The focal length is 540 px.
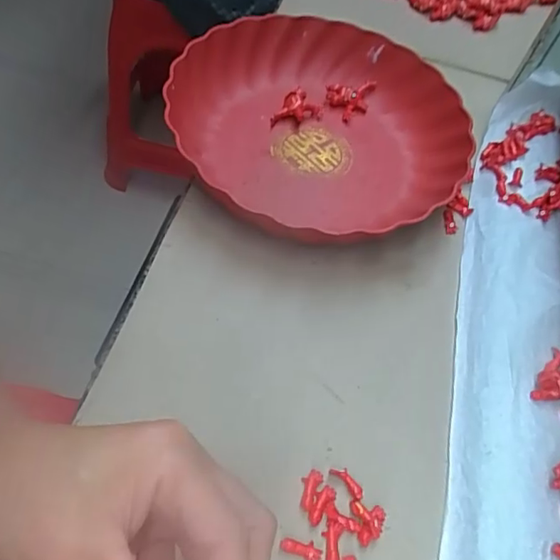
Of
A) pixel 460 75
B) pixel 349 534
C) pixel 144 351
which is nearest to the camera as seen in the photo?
pixel 349 534

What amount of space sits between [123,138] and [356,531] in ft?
3.735

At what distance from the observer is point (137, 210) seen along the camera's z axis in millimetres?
1352

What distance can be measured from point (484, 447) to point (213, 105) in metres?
0.336

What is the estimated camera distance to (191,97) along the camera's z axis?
0.446 metres

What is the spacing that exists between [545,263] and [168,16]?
2.581 feet

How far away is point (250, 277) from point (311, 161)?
129 mm

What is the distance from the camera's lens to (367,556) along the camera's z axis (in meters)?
0.301

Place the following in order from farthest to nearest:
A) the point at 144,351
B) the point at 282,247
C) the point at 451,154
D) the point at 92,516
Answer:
1. the point at 451,154
2. the point at 282,247
3. the point at 144,351
4. the point at 92,516

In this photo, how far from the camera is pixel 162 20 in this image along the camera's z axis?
0.930m

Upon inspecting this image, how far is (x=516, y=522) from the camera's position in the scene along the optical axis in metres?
0.305

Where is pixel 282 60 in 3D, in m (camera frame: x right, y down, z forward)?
(0.002, -0.196, 0.480)

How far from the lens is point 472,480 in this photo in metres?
0.321

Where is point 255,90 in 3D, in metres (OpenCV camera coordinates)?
(-0.022, -0.168, 0.477)

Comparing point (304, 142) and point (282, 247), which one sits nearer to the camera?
point (282, 247)

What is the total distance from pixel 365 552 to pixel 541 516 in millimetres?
102

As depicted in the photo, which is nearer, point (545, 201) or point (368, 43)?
point (545, 201)

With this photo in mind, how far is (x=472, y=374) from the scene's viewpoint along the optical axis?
1.181ft

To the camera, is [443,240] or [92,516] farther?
[443,240]

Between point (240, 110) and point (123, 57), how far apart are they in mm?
775

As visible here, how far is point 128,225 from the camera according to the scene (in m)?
1.409

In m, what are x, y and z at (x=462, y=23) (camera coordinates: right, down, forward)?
(0.198, -0.279, 0.589)

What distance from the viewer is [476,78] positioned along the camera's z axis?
0.544 meters
